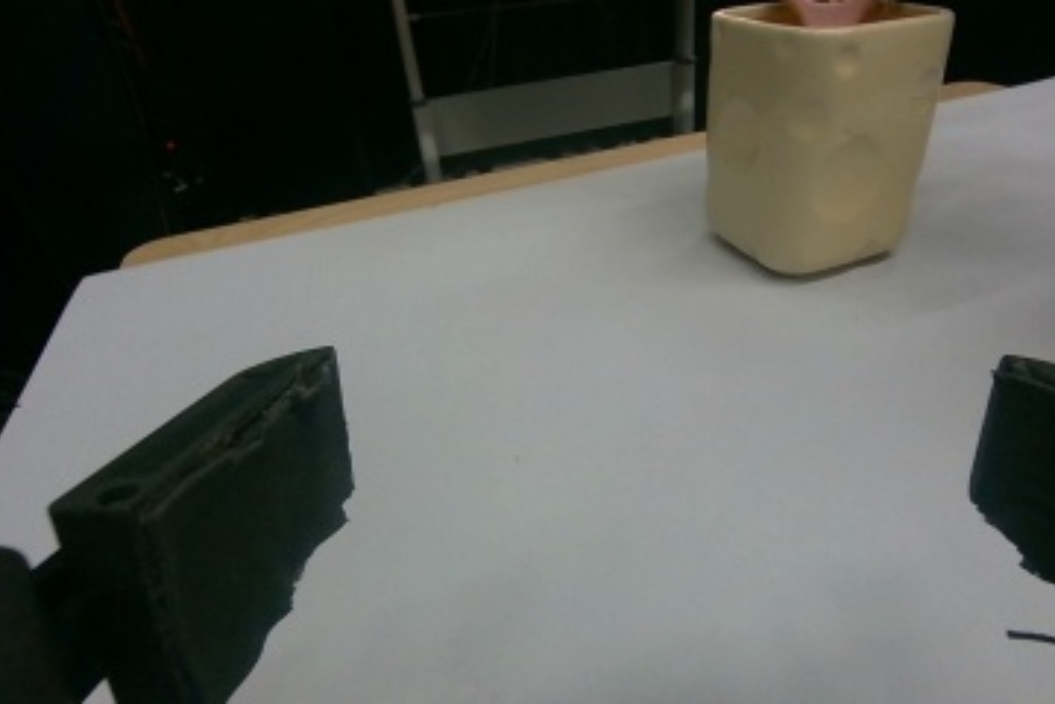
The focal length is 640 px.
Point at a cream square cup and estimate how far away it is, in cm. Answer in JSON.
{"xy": [822, 95], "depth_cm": 25.4}
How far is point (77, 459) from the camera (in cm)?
23.3
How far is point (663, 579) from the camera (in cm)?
17.9
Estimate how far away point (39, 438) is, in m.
0.243
